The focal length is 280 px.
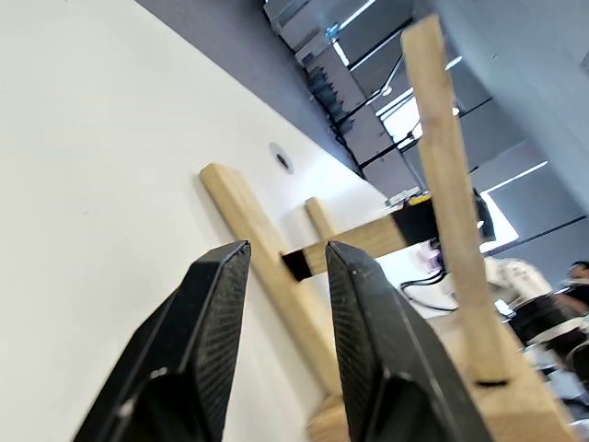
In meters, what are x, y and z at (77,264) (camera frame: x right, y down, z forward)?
(-0.115, 0.016, 0.148)

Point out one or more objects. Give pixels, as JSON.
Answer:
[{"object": "bar", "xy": [354, 241]}]

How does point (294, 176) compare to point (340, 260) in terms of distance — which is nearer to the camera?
point (340, 260)

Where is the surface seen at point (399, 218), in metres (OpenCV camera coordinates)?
(0.088, -0.014, 0.231)

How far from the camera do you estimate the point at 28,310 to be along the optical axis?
12.3 centimetres

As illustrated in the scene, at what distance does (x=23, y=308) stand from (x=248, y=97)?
0.458m

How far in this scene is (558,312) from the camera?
39.0 centimetres

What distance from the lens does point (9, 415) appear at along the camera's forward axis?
0.102 m

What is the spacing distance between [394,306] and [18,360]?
0.488ft

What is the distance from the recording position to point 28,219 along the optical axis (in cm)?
14.1

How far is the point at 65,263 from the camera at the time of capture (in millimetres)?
144

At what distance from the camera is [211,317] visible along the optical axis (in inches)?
2.40

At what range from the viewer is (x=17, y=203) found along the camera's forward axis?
141 millimetres

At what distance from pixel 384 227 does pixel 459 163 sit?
0.292 ft

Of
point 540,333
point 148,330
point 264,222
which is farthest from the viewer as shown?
point 540,333

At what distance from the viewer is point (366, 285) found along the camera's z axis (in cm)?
6.8

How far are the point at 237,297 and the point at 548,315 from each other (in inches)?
19.56

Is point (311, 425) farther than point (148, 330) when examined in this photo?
Yes
